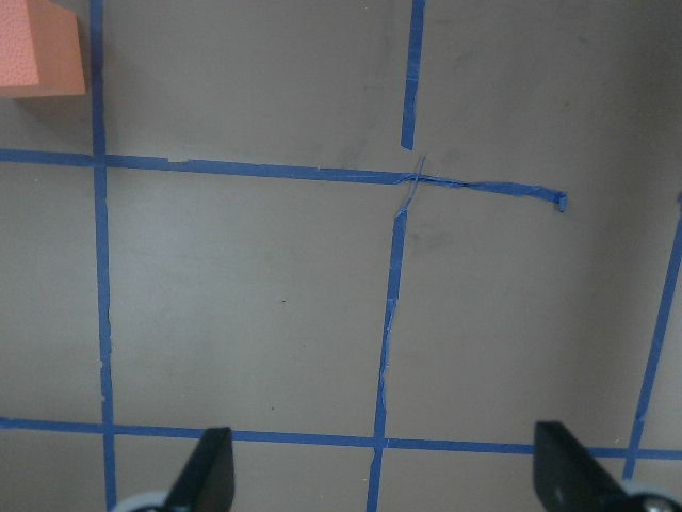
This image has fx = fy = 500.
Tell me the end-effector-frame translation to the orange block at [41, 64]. 0.213 m left, then 0.167 m up, then 0.180 m forward
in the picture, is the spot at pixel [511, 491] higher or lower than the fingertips lower
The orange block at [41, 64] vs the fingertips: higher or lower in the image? higher
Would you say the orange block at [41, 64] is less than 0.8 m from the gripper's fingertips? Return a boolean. true
